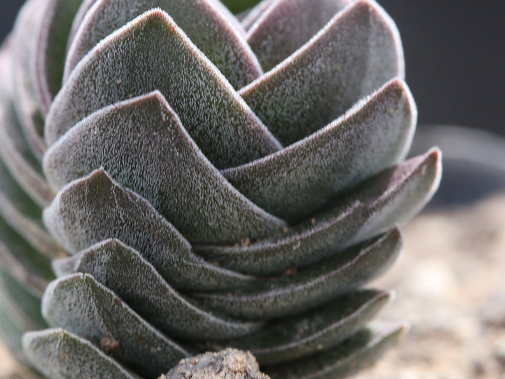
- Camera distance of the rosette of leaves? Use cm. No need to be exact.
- Roughly 8 cm.
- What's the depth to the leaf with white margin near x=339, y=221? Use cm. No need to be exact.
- Roughly 9 cm.
